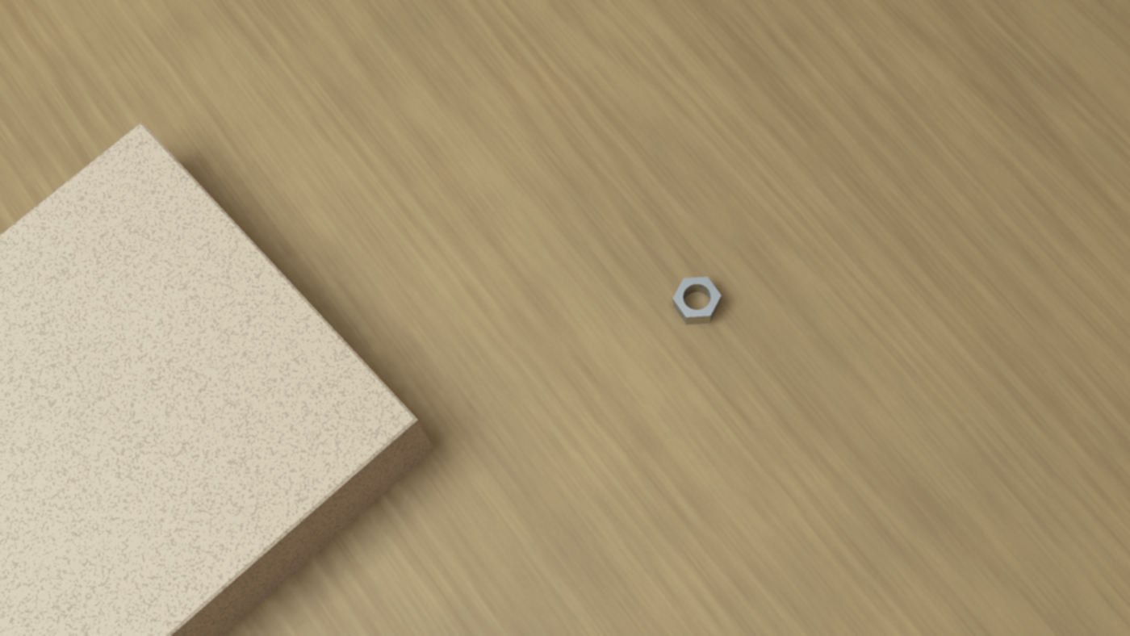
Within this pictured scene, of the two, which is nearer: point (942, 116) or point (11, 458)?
point (11, 458)

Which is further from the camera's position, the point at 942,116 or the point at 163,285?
the point at 942,116

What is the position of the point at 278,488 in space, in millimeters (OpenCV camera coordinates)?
(-81, 48, 479)

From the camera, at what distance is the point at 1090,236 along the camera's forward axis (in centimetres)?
52.0

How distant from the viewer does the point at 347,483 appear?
481 mm

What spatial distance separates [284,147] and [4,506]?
0.147 metres

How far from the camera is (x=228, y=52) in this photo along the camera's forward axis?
569 millimetres

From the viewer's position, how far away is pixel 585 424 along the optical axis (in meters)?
0.512

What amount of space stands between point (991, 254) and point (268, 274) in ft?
0.724

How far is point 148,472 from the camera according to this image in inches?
19.06

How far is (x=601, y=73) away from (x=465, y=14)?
0.052 metres

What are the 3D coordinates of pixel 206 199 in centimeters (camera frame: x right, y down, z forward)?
(-10.9, -3.6, 51.4)

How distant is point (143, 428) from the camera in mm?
489

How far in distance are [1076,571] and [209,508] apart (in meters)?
0.248

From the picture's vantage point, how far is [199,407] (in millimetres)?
490

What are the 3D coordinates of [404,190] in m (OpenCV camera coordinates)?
(-0.052, -0.041, 0.545)

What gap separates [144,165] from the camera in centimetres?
52.0

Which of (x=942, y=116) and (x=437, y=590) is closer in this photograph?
(x=437, y=590)

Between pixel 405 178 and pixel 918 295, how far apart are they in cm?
16.7

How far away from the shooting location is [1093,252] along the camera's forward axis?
0.518 m

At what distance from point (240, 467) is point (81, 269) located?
0.083 m
